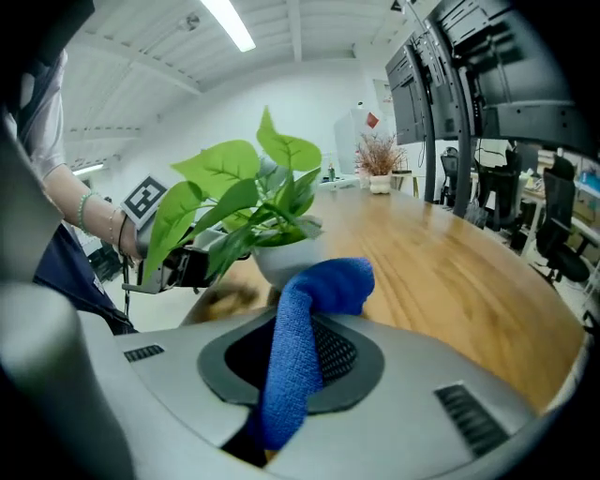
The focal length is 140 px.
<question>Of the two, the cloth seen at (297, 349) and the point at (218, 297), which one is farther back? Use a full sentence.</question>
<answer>Of the cloth seen at (297, 349) and the point at (218, 297), the more remote from the camera is the point at (218, 297).</answer>
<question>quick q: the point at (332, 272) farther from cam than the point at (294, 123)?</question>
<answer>No.</answer>
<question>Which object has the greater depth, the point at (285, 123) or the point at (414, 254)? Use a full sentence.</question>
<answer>Measured from the camera, the farther of the point at (285, 123) and the point at (414, 254) is the point at (285, 123).</answer>
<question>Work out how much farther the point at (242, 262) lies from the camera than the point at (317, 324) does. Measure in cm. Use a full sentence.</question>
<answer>The camera's distance to the point at (242, 262) is greater than its distance to the point at (317, 324) by 20.7 cm.</answer>
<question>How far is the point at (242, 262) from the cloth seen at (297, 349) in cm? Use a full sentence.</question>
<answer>The Euclidean distance from the point at (242, 262) to the cloth seen at (297, 349) measures 25.1 cm.</answer>
